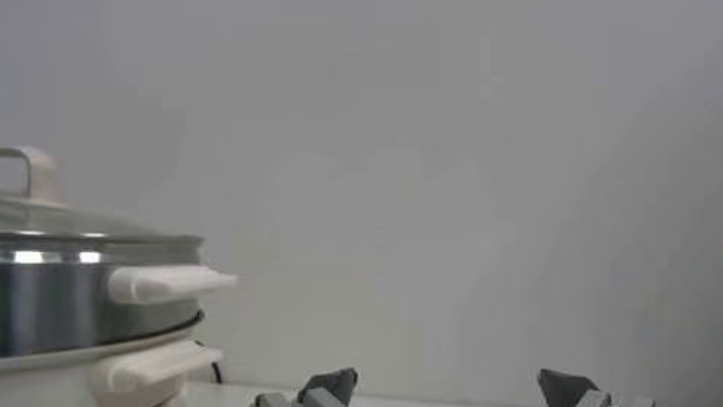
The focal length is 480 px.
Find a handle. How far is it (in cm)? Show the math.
Location: (145, 285)
Edges: (108, 287), (236, 281)
Size in the image = sqrt((236 - 108)^2 + (287 - 281)^2) = 128 px
Real size ≈ 9.1 cm
Distance = focal length * real size / size in the image = 480 * 9.1 / 128 = 34.1 cm
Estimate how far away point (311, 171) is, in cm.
69.2
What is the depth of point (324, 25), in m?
0.68
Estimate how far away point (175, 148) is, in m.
0.71
